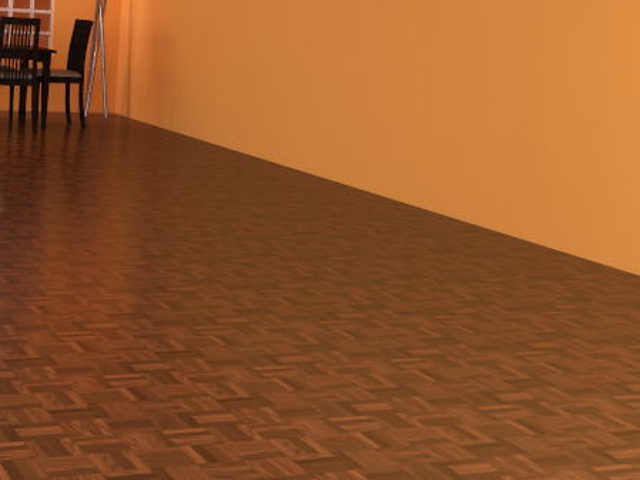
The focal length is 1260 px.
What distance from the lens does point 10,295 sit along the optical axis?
395 centimetres

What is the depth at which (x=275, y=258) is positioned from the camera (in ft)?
16.1

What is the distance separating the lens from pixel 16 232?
4983 mm

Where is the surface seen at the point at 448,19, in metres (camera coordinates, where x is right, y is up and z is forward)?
(0.63, 1.09, 6.27)

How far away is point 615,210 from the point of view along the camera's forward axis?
5281 mm

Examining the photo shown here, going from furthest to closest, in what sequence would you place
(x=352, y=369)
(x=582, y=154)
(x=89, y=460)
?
(x=582, y=154), (x=352, y=369), (x=89, y=460)

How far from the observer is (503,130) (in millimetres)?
5907

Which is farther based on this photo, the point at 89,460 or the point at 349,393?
the point at 349,393

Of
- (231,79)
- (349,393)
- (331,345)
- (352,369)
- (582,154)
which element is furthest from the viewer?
(231,79)

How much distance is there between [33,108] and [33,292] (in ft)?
16.0

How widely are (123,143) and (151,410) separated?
5.65m

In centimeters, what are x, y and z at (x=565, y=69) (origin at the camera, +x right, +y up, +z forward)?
(104, 74, 552)

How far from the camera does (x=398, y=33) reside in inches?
263

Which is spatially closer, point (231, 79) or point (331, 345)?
point (331, 345)

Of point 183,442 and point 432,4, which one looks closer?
point 183,442

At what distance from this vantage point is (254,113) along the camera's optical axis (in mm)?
8220

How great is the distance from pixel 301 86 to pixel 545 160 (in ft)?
7.66

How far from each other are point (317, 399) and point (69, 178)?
3.72 m

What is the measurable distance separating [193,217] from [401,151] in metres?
1.44

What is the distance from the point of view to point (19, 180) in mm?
6399

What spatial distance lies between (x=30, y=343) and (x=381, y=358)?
976 millimetres

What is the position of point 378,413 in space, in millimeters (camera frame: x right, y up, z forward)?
(136, -415, 3112)

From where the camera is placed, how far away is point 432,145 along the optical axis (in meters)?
6.42
